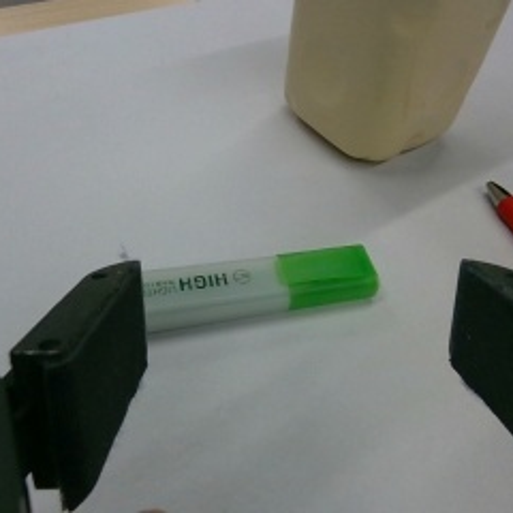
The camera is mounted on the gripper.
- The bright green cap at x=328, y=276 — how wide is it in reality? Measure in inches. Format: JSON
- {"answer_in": 0.9}
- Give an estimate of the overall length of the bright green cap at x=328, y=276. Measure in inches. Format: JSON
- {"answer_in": 1.5}
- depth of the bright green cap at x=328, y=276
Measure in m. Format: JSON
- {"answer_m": 0.191}
